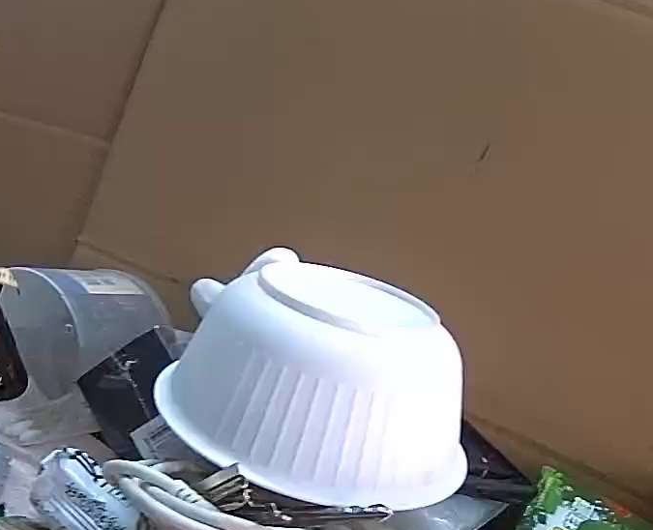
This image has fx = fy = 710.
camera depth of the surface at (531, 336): 32.6 centimeters
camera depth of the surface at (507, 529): 27.4 centimeters
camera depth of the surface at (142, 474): 20.3 centimeters
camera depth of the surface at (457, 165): 34.6 centimeters
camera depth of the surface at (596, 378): 31.4 centimeters
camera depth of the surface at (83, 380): 28.7 centimeters
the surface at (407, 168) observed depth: 35.5 centimeters
